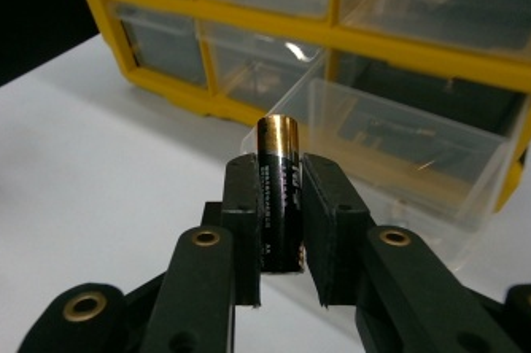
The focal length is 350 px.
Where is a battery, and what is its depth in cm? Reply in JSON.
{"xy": [279, 202], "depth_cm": 8.6}
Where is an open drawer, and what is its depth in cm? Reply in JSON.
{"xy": [396, 155], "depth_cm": 23.0}
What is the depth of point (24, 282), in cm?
25.5
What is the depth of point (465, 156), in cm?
19.5
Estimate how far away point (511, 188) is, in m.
0.22
